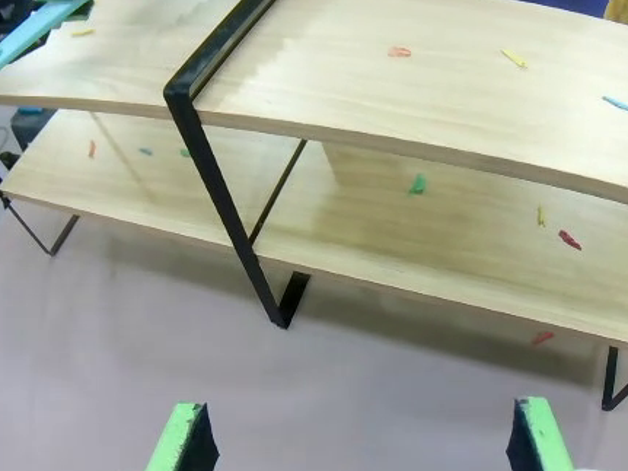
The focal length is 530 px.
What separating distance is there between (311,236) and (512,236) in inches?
7.53

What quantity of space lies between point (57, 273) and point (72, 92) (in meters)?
0.415

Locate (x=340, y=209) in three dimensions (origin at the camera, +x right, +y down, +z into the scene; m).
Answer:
(0.026, -0.026, 0.521)

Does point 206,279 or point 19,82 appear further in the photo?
point 206,279

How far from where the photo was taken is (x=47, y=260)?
0.761 m

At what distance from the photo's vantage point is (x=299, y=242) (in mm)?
504

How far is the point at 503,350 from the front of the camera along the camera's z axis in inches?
22.38

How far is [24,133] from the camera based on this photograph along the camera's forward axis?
1.743m

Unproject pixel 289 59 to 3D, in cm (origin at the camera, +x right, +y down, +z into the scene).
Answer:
(-2.0, -13.1, 37.9)

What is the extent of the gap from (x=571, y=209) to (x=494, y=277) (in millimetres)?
117

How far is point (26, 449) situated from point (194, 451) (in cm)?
63.0

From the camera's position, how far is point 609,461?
46.9cm

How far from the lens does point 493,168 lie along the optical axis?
0.306 metres

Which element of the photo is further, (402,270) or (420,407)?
(420,407)

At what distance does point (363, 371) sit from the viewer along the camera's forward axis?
1.918 feet

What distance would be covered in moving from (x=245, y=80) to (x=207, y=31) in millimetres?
98

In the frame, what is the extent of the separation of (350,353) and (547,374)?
9.04 inches

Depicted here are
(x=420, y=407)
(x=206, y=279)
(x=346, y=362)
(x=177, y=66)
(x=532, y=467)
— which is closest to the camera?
(x=532, y=467)

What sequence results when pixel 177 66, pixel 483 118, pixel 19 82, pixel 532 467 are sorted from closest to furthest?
pixel 532 467 → pixel 483 118 → pixel 177 66 → pixel 19 82

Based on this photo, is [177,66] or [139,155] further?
[139,155]

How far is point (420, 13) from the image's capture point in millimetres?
394

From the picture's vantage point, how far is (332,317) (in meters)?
0.632

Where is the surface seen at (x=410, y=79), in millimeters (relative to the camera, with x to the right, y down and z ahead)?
(65, -108, 348)
